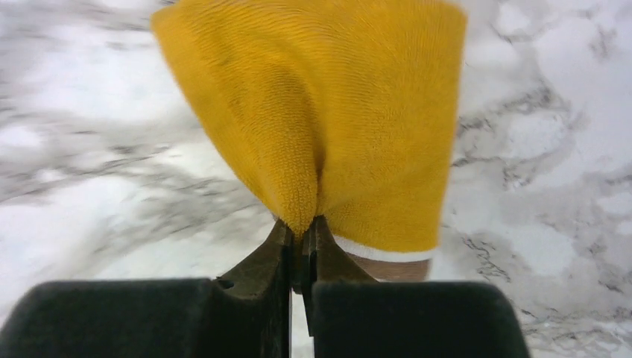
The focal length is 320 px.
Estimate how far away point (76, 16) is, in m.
0.184
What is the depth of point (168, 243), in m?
0.204
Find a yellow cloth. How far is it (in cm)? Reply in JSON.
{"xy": [317, 80], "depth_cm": 16.1}
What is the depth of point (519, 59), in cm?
18.3
